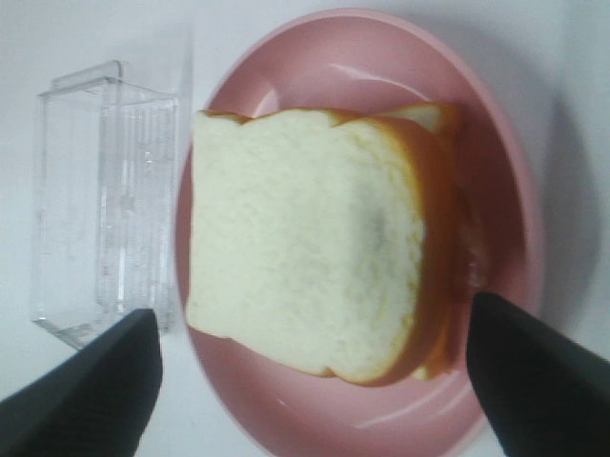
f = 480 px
The z-distance from the camera to the spot at (7,351) is 589 mm.
How much farther the spot at (178,227) is than the spot at (265,312) from the camera: 83 mm.
The spot at (483,140) has a depth from the camera of 173 mm.
Measured from the camera, the spot at (374,57) is 206 mm away.
Of the spot at (154,218) and the spot at (484,385), nearest the camera position is the spot at (484,385).
The direct distance between the spot at (374,57) and the spot at (154,218) works out to 213 mm.
